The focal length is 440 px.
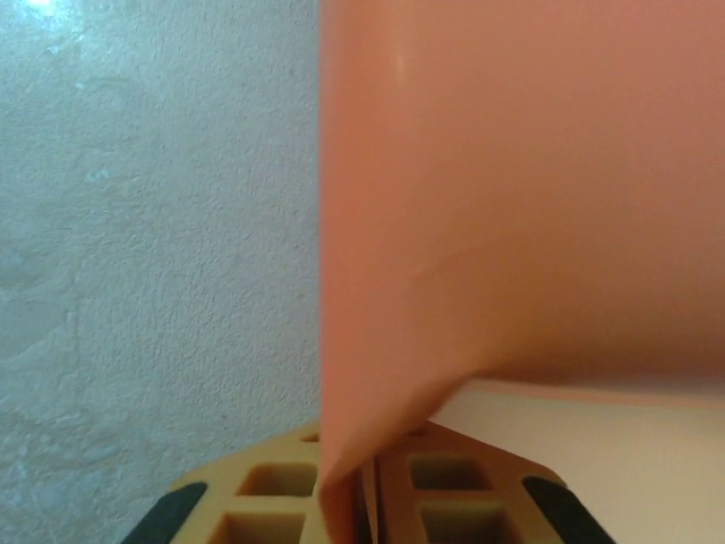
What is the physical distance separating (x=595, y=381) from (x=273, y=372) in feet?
0.261

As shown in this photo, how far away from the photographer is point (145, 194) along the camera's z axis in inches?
4.20

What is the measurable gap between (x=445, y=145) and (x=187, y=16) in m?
0.075

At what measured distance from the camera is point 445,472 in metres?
0.072

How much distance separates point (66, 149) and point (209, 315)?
0.055 metres

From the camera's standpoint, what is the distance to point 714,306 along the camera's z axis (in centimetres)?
11.4

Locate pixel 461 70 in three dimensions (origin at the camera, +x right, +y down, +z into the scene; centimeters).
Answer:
(2.7, -5.2, 11.5)

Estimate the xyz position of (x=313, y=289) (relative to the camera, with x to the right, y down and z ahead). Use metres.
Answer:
(-0.011, 0.005, 0.105)

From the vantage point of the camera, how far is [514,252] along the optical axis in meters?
0.108

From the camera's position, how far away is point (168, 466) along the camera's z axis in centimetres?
9.8

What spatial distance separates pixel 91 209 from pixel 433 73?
0.092 meters

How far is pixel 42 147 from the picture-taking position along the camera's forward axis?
0.352 feet

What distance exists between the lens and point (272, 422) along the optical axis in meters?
0.100

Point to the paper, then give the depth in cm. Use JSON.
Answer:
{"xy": [510, 204], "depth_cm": 11.0}

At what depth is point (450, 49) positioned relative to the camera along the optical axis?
0.380ft
